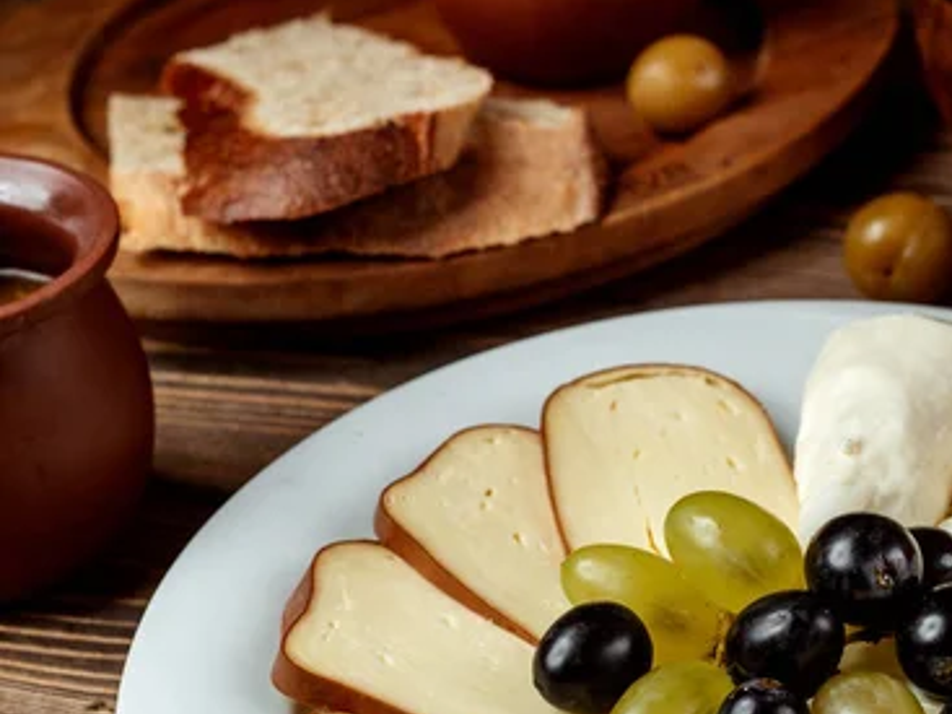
Prompt: Who's farther from the camera here, the sliced bread near (400, 221) or the green grape near (647, 598)? Tell me briefly.
Response: The farther one is the sliced bread.

Prompt: What is the distance between the camera and the spot at pixel (577, 671)? Tell me briefly.
Response: Approximately 57.1 centimeters.

Prompt: Please estimate how far the spot at pixel (828, 652) lies from the sliced bread near (400, 221). Tell me briefly.
Response: Close to 21.9 centimeters.

Prompt: Estimate the camera's range to the spot at pixel (828, 652). Tell me briefly.
Response: 56.8 centimeters from the camera.

Prompt: How much distance separates the camera from the spot at pixel (553, 681)? Tell me briefly.
Response: Maybe 57.3 centimeters.

